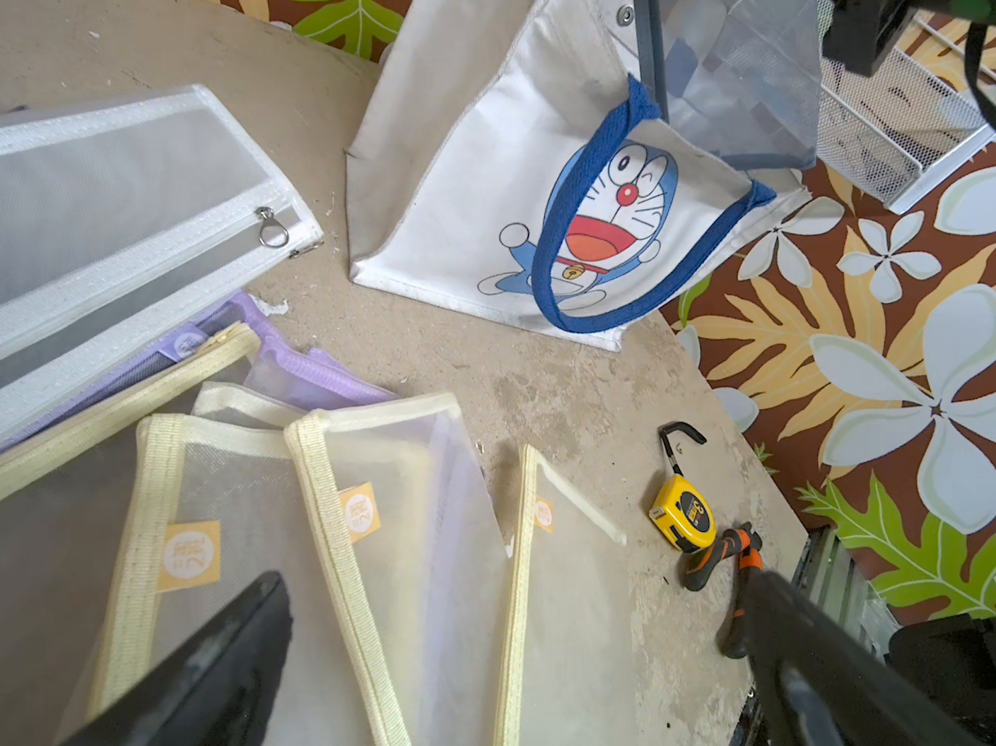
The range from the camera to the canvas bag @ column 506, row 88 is 27.6 centimetres.
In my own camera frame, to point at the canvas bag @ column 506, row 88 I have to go up.
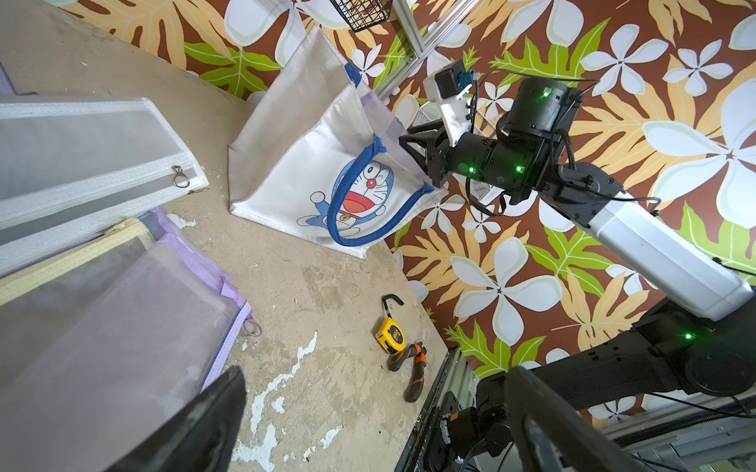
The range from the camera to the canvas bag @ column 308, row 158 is 36.3 centimetres.
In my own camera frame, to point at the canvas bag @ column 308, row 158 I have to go up.
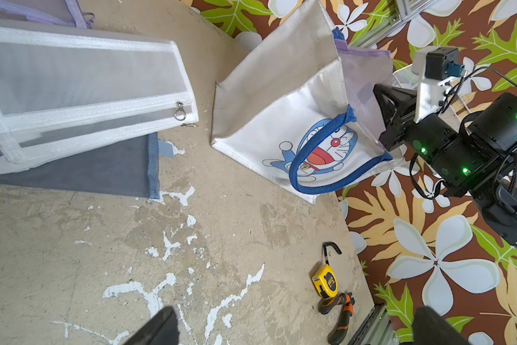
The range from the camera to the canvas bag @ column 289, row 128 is 42.3 centimetres.
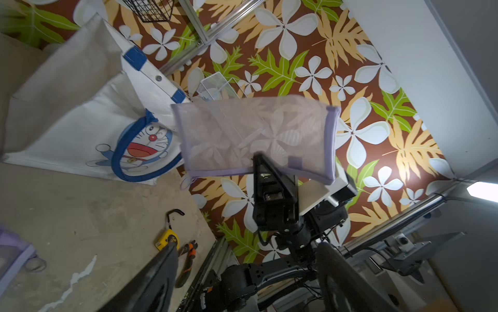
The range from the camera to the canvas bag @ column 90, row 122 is 30.3 centimetres.
